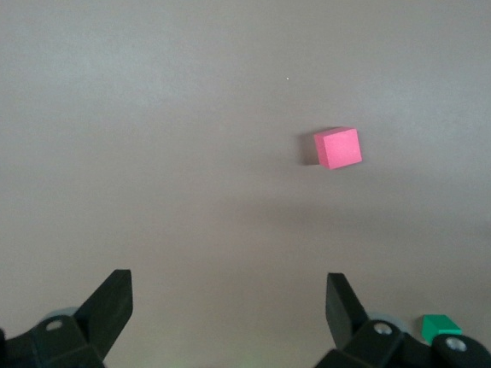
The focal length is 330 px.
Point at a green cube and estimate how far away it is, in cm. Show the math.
Location: (434, 324)
Endpoints: (422, 331), (451, 322)
Size in the image = √((451 − 422)² + (331 − 322)²) = 30 px
True size ≈ 6.2 cm
Depth = focal length × true size ÷ size in the image = 330 × 6.2 ÷ 30 = 68.2 cm
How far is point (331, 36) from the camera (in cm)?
59.6
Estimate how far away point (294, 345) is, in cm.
69.5
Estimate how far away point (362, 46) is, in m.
0.604
